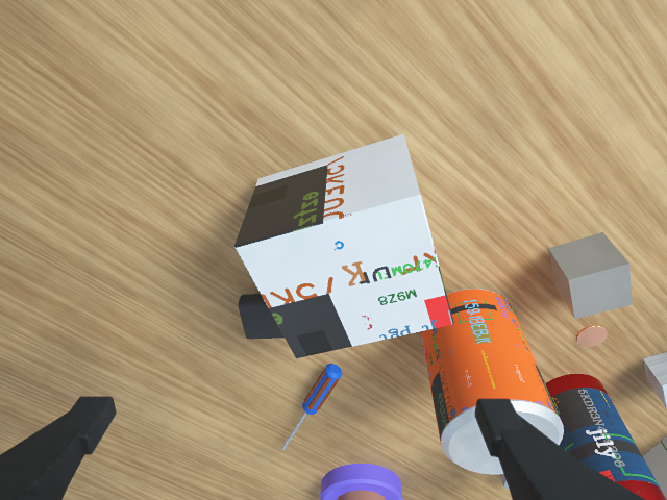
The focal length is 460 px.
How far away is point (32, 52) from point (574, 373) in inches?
18.32

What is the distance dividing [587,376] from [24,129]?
1.543 ft

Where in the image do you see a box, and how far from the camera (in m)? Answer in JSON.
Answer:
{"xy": [344, 250], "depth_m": 0.240}

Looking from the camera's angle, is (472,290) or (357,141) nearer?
(357,141)

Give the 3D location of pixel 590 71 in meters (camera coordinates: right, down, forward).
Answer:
(0.146, -0.102, 0.264)

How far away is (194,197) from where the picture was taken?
31.7cm

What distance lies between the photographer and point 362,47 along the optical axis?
260mm

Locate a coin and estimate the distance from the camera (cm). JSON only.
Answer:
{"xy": [591, 335], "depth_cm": 37.8}

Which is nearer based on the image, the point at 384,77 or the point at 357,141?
the point at 384,77

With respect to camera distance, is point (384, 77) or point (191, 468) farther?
point (191, 468)

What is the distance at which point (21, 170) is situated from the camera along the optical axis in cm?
30.9

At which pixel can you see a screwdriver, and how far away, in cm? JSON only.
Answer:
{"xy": [318, 395], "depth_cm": 40.8}

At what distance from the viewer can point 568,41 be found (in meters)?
0.256

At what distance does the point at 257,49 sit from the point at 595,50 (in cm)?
18.8

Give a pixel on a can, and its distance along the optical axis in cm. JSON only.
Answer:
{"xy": [483, 371], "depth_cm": 28.7}

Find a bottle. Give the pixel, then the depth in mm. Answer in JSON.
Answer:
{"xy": [600, 434], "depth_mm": 359}

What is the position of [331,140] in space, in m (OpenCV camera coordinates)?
(-0.001, -0.069, 0.292)

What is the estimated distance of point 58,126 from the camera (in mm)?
291

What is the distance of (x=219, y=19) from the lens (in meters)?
0.254

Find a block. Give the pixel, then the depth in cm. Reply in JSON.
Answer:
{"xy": [591, 275], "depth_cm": 30.0}

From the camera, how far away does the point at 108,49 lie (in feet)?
0.868

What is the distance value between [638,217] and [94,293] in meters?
0.405

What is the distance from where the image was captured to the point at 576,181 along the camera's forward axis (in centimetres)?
30.3
